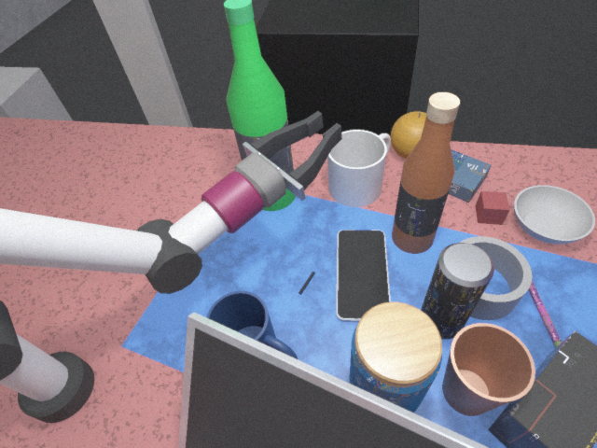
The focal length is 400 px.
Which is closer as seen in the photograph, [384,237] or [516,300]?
[516,300]

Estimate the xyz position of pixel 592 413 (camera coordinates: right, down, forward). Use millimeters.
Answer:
(267, 172, 362)

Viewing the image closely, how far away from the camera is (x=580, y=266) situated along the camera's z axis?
21.00 inches

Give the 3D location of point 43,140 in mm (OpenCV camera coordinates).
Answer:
(-517, -169, 809)

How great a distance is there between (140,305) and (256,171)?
263 mm

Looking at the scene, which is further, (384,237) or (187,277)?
(384,237)

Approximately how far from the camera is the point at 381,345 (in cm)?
36.2

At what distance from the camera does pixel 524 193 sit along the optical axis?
58.3 cm

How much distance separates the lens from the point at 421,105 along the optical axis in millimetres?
2101

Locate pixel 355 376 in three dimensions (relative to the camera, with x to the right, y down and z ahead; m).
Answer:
(0.057, 0.151, 0.394)

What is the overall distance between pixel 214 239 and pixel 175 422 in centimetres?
21.3

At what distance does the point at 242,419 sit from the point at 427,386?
169mm

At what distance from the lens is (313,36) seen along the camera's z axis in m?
1.42

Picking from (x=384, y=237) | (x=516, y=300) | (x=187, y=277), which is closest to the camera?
(x=187, y=277)

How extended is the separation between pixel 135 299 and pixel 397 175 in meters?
0.45

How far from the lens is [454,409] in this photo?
435 millimetres

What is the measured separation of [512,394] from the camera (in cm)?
37.6

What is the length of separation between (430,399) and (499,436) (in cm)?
7.2

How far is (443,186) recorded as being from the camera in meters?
0.46

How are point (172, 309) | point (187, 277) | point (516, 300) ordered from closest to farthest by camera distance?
point (187, 277) → point (516, 300) → point (172, 309)

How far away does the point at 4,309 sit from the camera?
38.7cm

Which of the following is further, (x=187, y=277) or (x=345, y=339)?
(x=345, y=339)

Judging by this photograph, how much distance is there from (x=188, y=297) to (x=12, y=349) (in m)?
0.22
